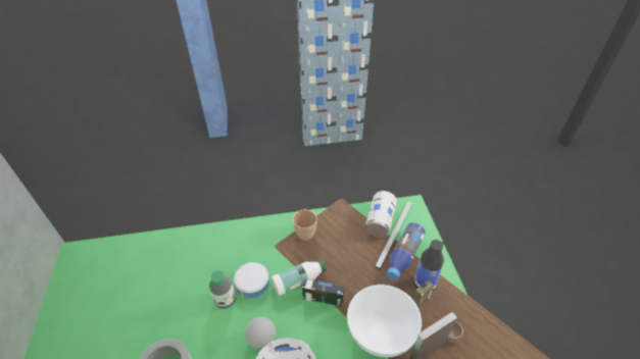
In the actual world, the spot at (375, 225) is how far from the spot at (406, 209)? About 14.7 centimeters
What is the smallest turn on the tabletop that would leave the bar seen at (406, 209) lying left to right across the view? About 62°
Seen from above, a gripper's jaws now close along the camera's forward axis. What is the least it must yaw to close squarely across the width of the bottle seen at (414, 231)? About 60°
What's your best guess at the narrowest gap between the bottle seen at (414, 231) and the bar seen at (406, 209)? About 1.9 centimeters
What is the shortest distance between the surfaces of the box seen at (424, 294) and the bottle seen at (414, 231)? About 6.1 centimeters
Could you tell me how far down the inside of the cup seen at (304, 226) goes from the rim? About 6.6 centimeters
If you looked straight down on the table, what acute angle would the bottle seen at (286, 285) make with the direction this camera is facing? About 64°
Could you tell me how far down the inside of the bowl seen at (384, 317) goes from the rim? About 5.7 centimeters
